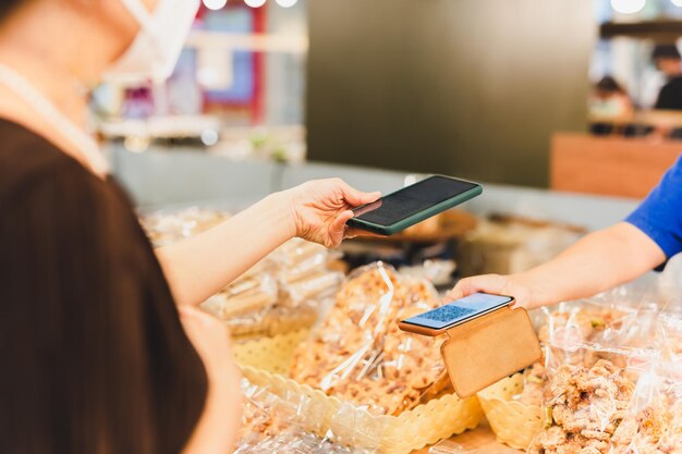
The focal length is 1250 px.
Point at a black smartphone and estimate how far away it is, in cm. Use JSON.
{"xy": [413, 205], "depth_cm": 143.3}
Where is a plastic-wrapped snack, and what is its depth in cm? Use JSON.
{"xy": [373, 344], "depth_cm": 164.2}
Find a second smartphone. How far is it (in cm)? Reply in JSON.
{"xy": [454, 314], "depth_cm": 140.4}
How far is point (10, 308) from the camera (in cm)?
101.0
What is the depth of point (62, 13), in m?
1.076
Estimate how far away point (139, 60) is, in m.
1.160
